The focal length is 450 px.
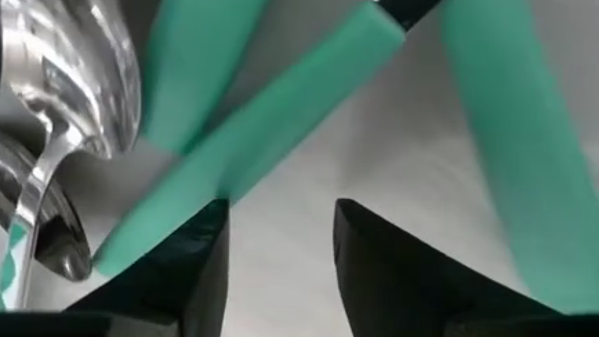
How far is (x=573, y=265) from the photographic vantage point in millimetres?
104

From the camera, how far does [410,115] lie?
101mm

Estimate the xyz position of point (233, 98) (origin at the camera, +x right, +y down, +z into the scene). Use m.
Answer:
(-0.015, -0.016, 0.103)

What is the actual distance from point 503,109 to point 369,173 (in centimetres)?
3.4

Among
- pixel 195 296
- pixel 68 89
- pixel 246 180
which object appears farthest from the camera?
pixel 246 180

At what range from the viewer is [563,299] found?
111 millimetres

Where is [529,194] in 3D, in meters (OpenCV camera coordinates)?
(0.045, 0.005, 0.095)

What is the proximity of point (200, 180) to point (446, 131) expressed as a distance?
0.057 m

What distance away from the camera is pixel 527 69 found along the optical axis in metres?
0.082

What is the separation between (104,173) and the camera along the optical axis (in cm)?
11.9

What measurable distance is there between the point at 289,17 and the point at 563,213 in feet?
0.224

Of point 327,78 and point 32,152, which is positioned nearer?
point 327,78

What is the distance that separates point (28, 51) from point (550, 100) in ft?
0.321

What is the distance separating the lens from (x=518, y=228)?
0.101m

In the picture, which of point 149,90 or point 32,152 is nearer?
point 149,90

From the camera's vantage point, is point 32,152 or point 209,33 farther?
point 32,152

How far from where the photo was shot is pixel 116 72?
0.084 metres

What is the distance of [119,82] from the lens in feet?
0.279

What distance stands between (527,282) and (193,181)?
8.1 cm

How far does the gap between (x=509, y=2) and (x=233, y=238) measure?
0.088m

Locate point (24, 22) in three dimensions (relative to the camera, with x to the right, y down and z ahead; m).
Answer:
(-0.052, -0.027, 0.077)

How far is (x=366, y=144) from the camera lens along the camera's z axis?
0.106 m

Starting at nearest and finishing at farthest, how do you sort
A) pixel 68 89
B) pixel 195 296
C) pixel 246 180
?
pixel 195 296 → pixel 68 89 → pixel 246 180
